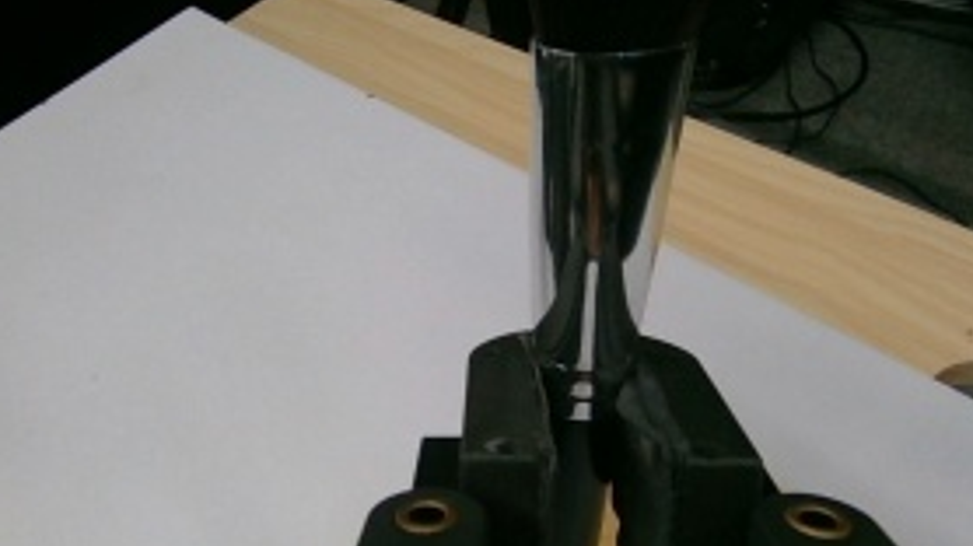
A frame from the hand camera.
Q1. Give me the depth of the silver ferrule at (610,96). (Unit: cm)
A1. Around 7.2 cm.

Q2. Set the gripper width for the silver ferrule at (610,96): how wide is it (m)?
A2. I'd estimate 0.014 m.

